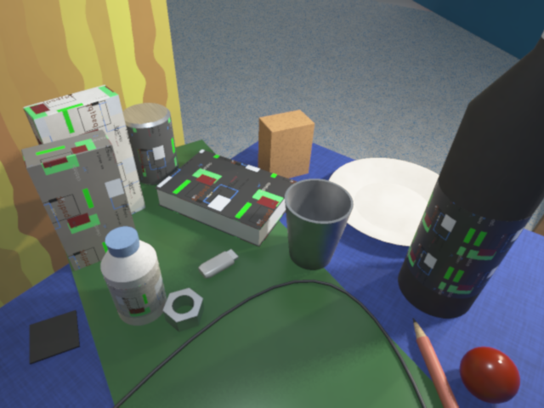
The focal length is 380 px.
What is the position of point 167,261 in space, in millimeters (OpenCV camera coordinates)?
(-135, 74, 484)

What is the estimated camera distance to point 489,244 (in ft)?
1.173

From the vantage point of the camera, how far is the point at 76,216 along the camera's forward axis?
0.422m

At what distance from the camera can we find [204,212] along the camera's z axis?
52.5cm

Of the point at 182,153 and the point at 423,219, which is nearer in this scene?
the point at 423,219

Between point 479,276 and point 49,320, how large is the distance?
462 mm

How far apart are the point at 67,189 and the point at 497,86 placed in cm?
41.8

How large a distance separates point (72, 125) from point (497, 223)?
44.7cm

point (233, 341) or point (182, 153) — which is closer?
point (233, 341)

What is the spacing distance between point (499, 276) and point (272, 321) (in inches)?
11.84

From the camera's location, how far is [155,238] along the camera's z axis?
513 millimetres

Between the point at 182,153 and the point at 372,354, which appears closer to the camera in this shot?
the point at 372,354

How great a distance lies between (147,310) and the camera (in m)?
0.402

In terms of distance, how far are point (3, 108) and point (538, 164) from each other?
2.421 feet

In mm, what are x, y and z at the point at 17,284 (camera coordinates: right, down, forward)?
(-533, 168, 774)

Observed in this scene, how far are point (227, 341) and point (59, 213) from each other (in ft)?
0.759

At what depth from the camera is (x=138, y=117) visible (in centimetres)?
54.2

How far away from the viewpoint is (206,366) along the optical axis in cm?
38.2

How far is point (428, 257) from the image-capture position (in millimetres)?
403

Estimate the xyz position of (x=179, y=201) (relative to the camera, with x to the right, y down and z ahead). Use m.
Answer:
(-0.133, -0.003, 0.537)

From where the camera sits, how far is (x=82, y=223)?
43.2 cm
